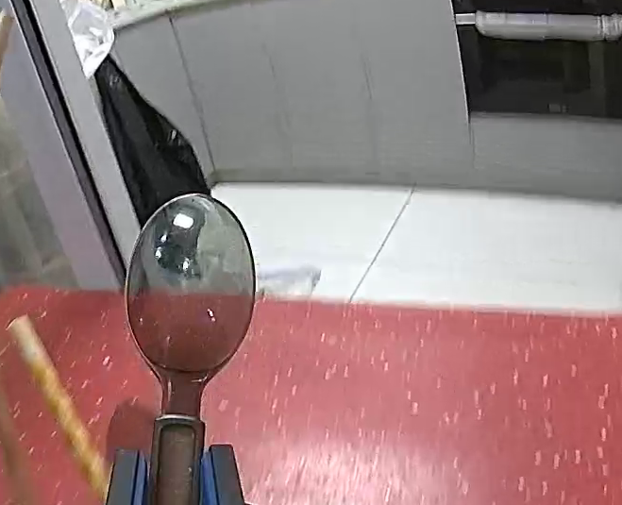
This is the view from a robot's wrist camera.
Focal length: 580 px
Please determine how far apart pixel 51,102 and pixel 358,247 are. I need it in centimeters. 129.7 cm or so.
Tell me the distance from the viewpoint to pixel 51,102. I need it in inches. Estimated at 20.5 in.
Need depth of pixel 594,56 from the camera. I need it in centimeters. Around 151.2 cm.
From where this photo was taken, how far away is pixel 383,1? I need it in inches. Its depth is about 66.9 in.
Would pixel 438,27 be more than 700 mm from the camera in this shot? yes
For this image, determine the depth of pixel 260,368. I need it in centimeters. It's 45.9 cm away.
